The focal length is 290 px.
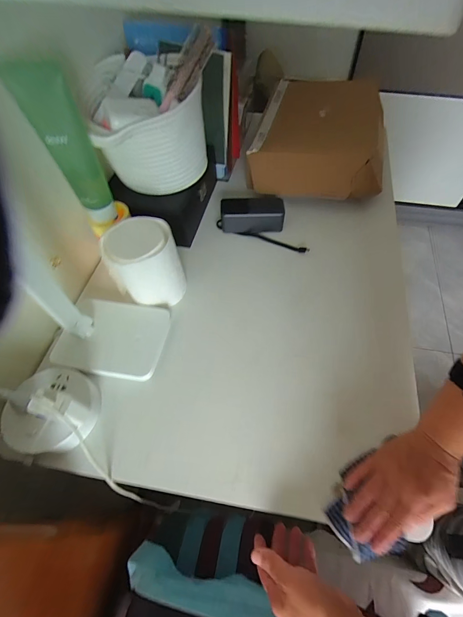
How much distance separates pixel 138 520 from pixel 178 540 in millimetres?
90

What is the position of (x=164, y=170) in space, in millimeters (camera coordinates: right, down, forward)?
(-112, -235, 520)

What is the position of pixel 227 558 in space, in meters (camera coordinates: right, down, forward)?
(-0.006, 0.475, 0.531)

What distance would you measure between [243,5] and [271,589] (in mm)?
463

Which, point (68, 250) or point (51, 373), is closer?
point (51, 373)

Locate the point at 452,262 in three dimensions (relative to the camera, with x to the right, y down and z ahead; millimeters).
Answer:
(1249, -257, 1575)

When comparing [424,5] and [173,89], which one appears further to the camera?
[173,89]

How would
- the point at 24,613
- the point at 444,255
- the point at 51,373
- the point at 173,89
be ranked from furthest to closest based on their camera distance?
the point at 444,255, the point at 173,89, the point at 51,373, the point at 24,613

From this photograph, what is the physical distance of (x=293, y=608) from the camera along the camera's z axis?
0.27 m

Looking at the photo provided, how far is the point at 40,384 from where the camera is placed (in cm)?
43.0

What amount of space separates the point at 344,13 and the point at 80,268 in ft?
1.74

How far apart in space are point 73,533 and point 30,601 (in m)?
0.07

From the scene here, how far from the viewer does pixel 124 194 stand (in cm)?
58.1

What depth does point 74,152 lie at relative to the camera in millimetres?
427

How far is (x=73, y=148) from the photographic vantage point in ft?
1.39

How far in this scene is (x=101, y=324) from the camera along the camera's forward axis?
1.617 feet

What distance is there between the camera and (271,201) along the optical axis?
0.61 metres

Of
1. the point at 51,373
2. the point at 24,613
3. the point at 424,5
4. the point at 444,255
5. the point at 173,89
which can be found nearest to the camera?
the point at 424,5

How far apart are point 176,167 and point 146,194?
0.09 meters

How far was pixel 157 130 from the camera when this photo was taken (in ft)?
1.50

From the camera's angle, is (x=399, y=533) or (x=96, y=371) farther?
(x=96, y=371)

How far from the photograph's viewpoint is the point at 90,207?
1.616 ft

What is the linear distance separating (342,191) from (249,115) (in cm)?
43.7
